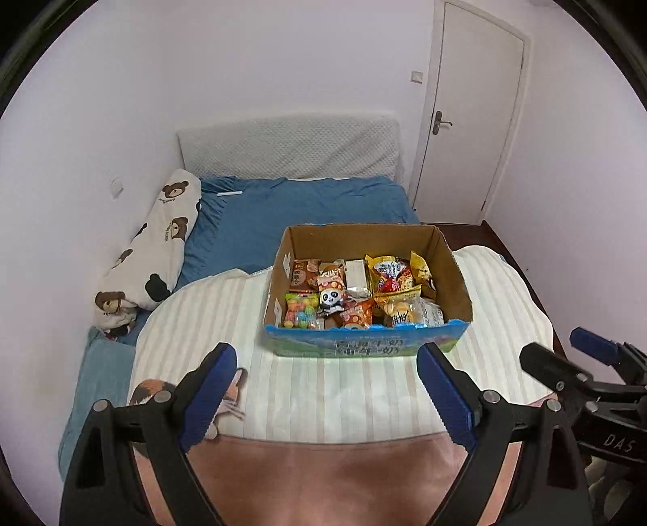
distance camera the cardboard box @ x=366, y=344 0.371 metres.
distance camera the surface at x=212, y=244 1.102 metres.
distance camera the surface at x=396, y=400 0.355 metres.
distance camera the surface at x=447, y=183 1.767 metres.
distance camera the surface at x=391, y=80 1.169 metres.
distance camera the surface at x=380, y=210 1.316 metres.
